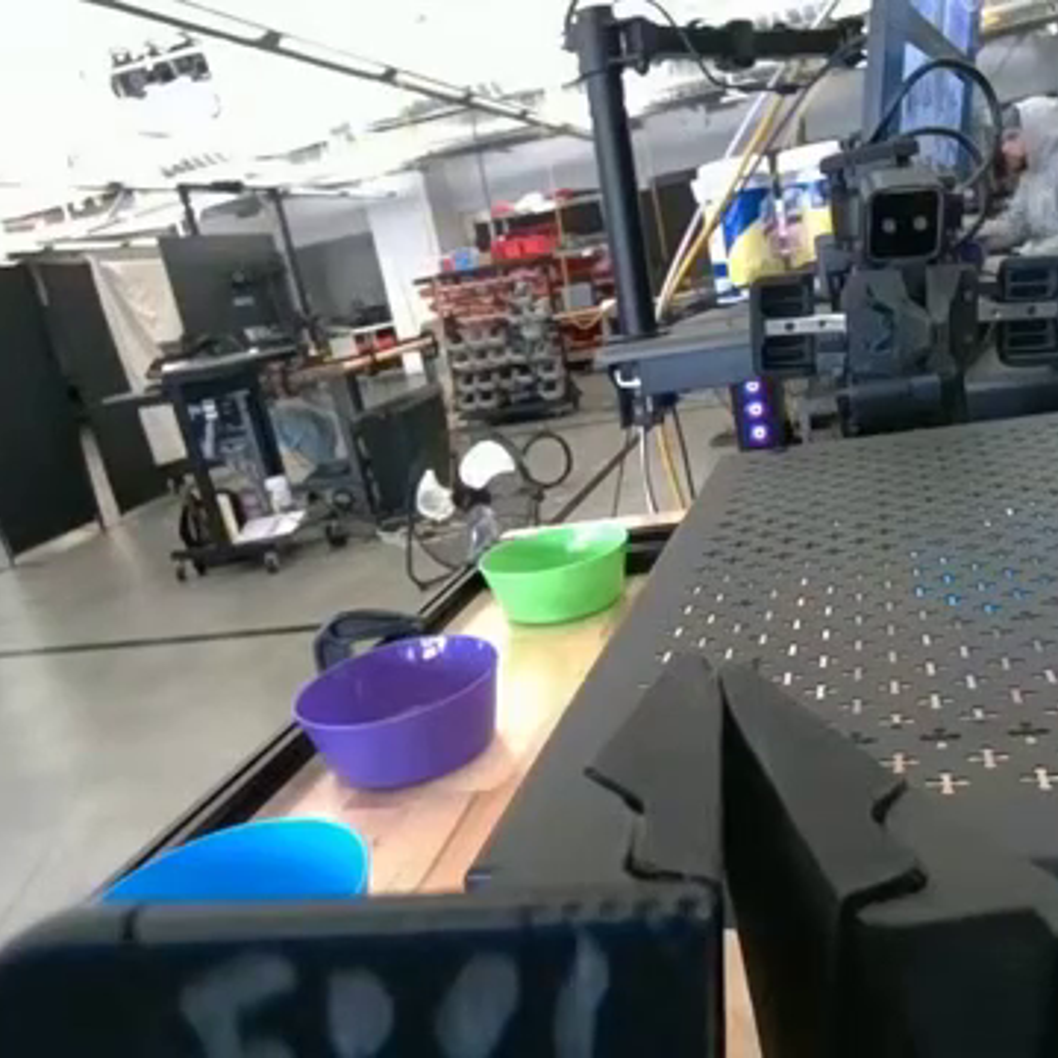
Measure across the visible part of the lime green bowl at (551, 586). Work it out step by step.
Physical span ≈ 9.0 cm
Edges: (493, 588), (625, 561)
Span in the image = √((625 - 493)² + (588 - 561)²) = 135 px
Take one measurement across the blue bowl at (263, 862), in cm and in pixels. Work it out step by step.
Physical span ≈ 9.2 cm
Edges: (150, 863), (368, 859)
Span in the image = √((368 - 150)² + (863 - 859)²) = 218 px
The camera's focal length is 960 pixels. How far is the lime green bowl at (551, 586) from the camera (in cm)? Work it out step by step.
Distance from the camera = focal length × physical span / span in the image = 960 × 9.0 / 135 = 64.0 cm
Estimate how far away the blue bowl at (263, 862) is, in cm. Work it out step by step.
Distance from the camera = focal length × physical span / span in the image = 960 × 9.2 / 218 = 40.5 cm
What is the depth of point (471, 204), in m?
4.577
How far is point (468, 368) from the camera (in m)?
4.438
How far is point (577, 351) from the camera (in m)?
4.678
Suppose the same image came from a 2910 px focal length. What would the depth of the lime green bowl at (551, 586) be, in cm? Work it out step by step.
Distance from the camera = focal length × physical span / span in the image = 2910 × 9.0 / 135 = 194.0 cm
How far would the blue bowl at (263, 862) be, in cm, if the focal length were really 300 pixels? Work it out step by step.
Distance from the camera = focal length × physical span / span in the image = 300 × 9.2 / 218 = 12.7 cm
